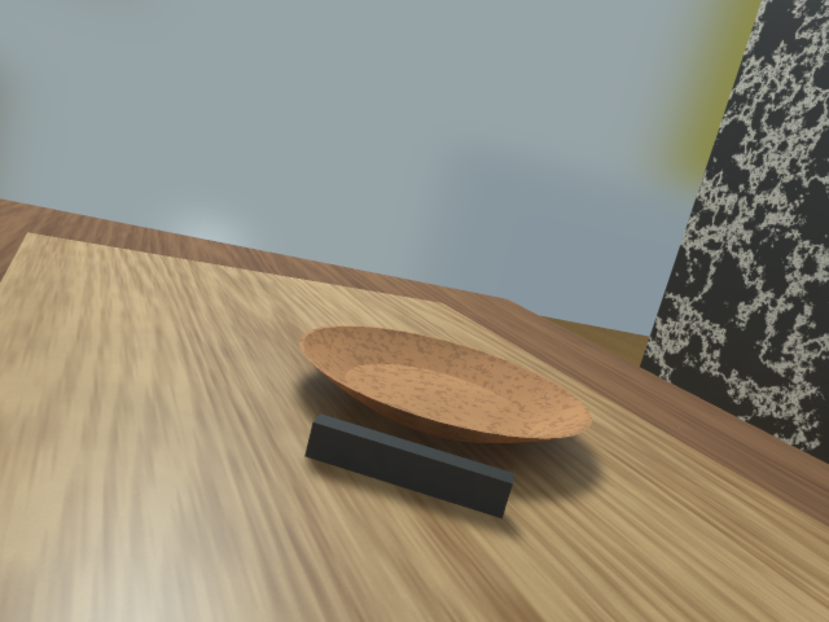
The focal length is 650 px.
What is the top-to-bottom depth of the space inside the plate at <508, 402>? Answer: 0.5 inches
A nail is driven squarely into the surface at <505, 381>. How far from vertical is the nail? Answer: 29°
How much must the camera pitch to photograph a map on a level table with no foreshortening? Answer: 80°
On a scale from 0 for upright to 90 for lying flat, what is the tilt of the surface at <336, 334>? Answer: 57°
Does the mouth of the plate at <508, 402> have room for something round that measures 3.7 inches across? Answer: Yes
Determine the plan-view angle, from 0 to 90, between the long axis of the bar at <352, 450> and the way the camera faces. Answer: 84°
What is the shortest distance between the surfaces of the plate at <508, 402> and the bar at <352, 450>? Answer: 0.6 inches
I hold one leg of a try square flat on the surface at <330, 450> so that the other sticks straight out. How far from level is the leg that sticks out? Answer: 0°
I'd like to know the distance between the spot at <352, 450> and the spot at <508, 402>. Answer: 5.4 inches
